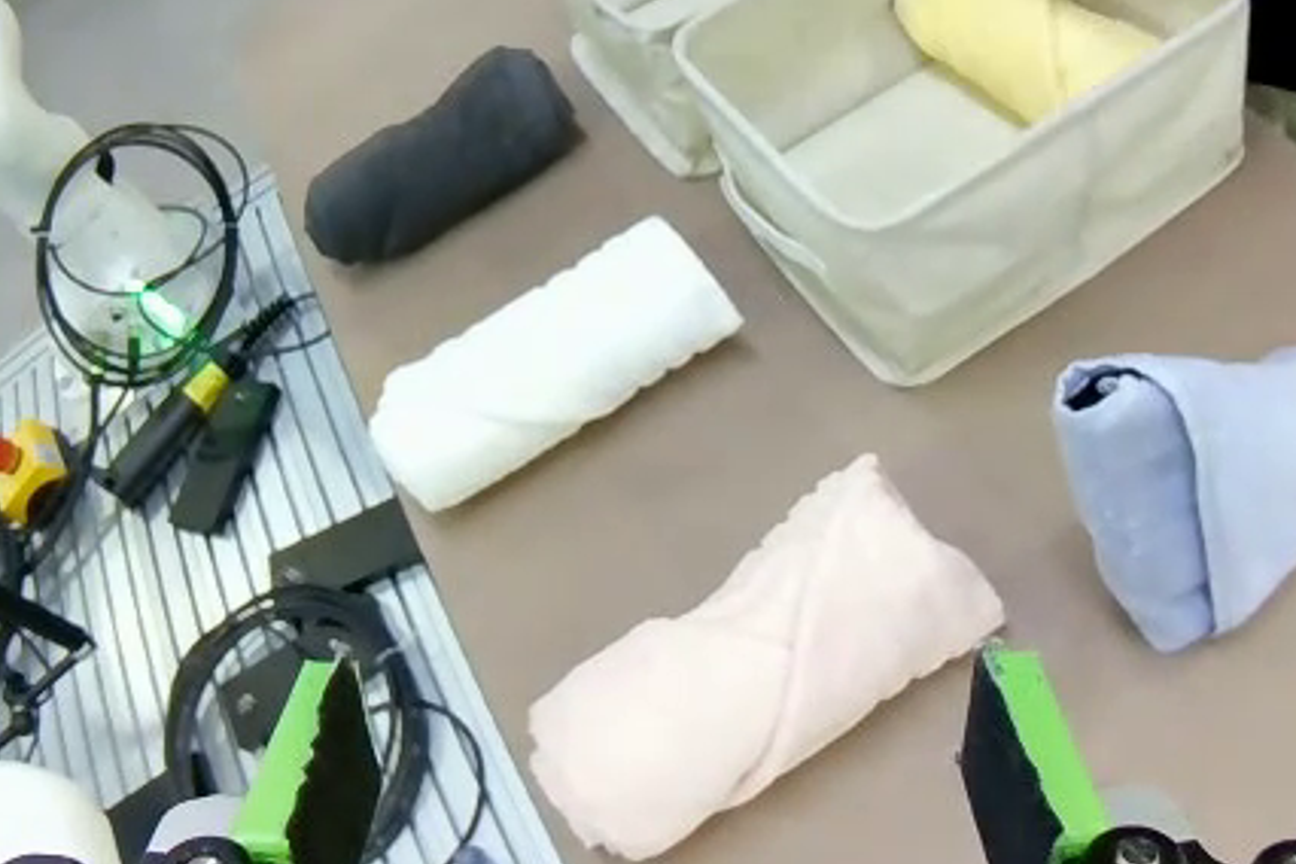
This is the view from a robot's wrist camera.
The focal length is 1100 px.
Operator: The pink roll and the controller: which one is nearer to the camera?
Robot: The pink roll
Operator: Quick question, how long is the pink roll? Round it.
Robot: About 0.21 m
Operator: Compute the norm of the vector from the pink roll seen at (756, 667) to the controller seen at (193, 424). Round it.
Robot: About 0.69 m
